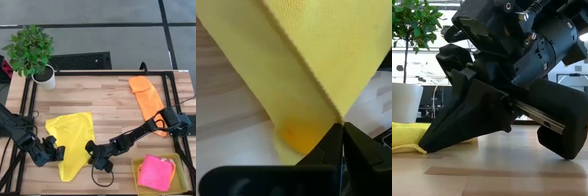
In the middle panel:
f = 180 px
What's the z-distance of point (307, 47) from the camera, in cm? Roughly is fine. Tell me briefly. From the lens, point (307, 47) is about 15 cm away.
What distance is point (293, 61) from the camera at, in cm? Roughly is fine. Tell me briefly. The estimated depth of point (293, 61) from the camera is 14 cm.
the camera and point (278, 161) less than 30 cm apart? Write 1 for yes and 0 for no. 1
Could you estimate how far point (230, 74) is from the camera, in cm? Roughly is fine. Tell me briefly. The camera is separated from point (230, 74) by 14 cm.
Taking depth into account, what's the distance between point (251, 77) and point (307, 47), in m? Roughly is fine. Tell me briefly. In the real scene, point (251, 77) and point (307, 47) are separated by 0.05 m, point to point.
